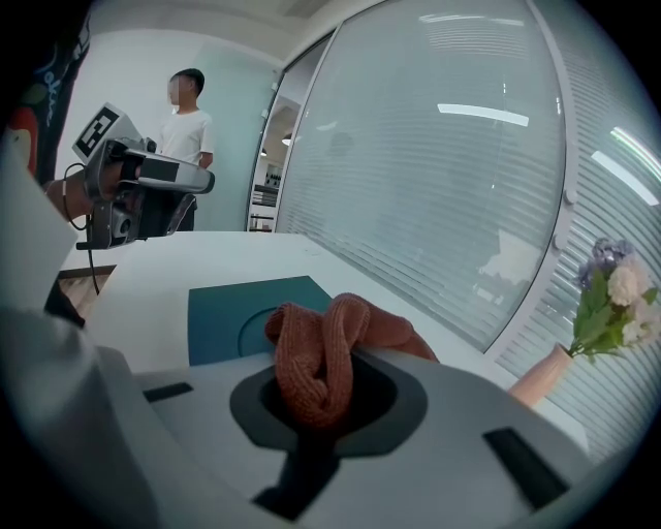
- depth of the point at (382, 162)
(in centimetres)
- 42.8 centimetres
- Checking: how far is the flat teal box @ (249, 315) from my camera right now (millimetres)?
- 132 millimetres
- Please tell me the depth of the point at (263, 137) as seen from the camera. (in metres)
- 1.346 metres
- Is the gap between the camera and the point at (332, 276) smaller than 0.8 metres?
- yes
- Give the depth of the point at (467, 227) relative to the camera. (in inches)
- 11.4 inches
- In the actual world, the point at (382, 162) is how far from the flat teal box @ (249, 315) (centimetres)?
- 52.3 centimetres
